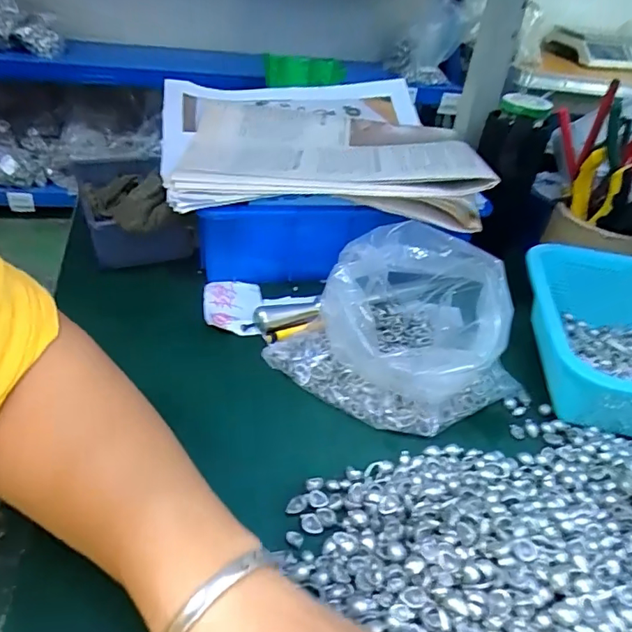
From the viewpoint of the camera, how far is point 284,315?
43.8 centimetres

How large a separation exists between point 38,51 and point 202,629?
252.6cm

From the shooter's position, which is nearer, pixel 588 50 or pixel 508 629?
pixel 508 629

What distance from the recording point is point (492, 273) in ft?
1.208

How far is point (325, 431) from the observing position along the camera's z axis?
36.7 cm

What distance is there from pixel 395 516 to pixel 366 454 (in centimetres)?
5.4

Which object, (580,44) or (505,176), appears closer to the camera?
(505,176)

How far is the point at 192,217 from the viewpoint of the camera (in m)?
0.434

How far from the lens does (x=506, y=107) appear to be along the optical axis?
49.5cm

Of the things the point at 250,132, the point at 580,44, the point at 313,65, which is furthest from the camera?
the point at 580,44

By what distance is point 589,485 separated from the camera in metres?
0.336

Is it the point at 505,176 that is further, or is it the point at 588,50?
the point at 588,50

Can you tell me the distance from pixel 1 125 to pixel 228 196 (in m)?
2.288

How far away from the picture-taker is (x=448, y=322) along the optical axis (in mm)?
408

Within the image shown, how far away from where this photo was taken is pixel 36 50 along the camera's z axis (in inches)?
82.99

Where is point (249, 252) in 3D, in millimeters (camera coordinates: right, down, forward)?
(-64, -60, 486)

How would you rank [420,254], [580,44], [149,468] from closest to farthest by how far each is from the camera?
[149,468]
[420,254]
[580,44]

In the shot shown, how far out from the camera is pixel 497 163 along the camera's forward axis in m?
0.505

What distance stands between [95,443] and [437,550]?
0.184 m

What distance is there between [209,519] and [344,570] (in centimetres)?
9.9

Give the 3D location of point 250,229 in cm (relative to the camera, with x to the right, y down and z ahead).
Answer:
(-5.9, -7.8, 45.6)

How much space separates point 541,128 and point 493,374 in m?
0.261

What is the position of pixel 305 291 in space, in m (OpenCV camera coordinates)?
(-0.010, -0.023, 0.487)
